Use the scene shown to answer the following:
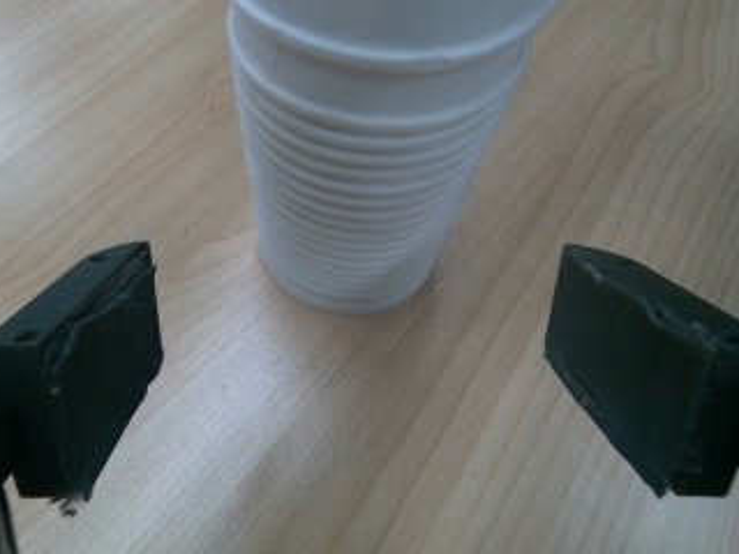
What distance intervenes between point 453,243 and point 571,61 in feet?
0.45

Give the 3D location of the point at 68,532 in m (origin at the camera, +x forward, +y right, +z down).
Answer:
(0.145, -0.093, 0.079)

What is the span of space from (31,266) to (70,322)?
146 millimetres

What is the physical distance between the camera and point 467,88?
0.346ft

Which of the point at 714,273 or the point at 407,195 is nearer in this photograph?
the point at 407,195

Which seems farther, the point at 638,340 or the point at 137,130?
the point at 137,130

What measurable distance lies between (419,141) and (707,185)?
0.19 m

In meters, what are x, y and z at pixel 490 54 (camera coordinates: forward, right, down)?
(0.100, 0.024, -0.044)

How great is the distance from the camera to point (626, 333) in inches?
3.29

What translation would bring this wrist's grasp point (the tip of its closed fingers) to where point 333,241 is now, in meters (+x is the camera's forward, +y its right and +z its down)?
(0.035, -0.010, -0.012)

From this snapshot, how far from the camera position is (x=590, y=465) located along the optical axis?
0.17 m

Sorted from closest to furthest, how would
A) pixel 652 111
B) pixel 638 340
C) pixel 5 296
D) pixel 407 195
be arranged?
pixel 638 340 < pixel 407 195 < pixel 5 296 < pixel 652 111

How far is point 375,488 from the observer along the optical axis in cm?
16.2

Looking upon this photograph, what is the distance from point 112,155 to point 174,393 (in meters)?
0.12

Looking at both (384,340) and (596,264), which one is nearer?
(596,264)

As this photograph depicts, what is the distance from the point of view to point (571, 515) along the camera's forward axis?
0.17 metres

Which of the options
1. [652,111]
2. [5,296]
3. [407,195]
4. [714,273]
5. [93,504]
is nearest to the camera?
[407,195]

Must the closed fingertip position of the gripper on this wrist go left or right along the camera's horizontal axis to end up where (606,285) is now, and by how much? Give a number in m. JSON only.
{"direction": "right", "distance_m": 0.040}

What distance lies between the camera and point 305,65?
99mm

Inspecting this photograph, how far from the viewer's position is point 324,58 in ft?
0.31

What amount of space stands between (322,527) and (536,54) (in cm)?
24.9

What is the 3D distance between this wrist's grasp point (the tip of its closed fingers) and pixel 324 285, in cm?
6.2

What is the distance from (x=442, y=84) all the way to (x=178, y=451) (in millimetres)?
136

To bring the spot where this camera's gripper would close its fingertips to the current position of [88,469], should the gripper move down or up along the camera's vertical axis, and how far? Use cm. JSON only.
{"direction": "down", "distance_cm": 2.7}

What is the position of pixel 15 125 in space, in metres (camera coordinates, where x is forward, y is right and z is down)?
(0.216, -0.164, -0.070)

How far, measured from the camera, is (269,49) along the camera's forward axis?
3.98 inches

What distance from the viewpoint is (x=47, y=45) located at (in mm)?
242
